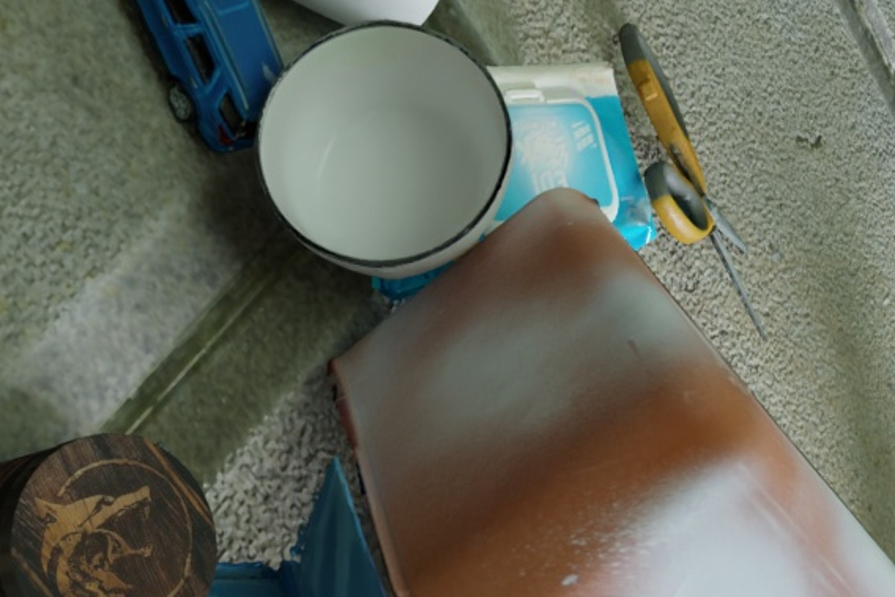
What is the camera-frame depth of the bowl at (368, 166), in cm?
67.3
